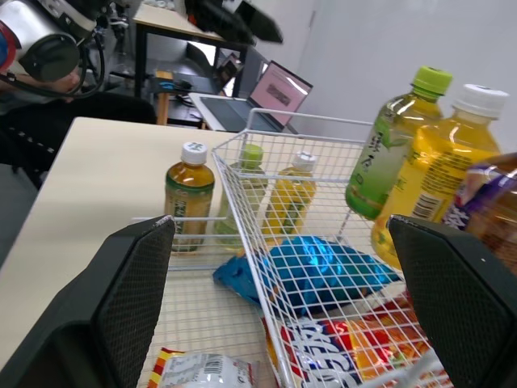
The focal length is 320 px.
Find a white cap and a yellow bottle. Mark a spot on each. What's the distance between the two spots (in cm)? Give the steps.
White cap: at (478, 100), depth: about 21.8 cm
Yellow bottle: at (446, 147), depth: about 22.7 cm
Gap in the image plane: about 3.6 cm
Depth gap = 22.7 - 21.8 = 0.9 cm
Distance = sqrt(gap in the image plane^2 + depth gap^2) = sqrt(3.6^2 + 0.9^2) = 3.7 cm
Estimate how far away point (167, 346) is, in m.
0.314
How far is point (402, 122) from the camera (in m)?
0.282
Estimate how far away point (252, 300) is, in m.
0.327
